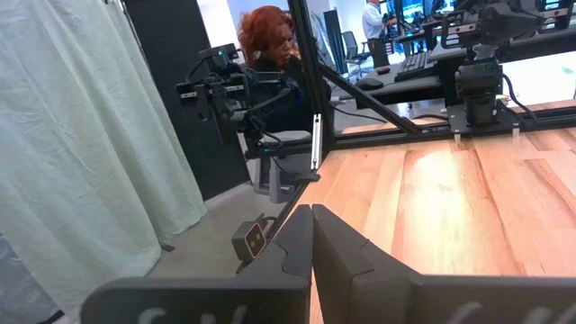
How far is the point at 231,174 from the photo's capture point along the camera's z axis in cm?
304.5

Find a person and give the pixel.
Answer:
[269,45]

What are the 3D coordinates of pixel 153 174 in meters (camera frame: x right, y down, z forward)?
(-1.023, 0.082, 2.266)

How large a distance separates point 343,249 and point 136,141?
2366 mm

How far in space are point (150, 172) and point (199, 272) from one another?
0.845m

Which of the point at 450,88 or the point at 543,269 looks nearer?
the point at 543,269

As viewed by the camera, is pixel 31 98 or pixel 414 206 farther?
pixel 31 98

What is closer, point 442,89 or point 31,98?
point 442,89

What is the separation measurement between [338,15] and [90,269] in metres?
3.817

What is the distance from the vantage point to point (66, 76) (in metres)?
1.763

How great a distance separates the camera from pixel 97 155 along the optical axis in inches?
74.47

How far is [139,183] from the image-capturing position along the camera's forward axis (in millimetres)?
2240

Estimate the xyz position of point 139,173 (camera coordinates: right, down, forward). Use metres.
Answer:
(-1.106, 0.073, 2.206)

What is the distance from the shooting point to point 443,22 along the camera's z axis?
479mm

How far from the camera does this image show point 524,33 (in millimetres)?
428

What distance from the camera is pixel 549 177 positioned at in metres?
0.458

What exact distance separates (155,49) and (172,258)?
1.723 m

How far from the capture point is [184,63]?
101.90 inches
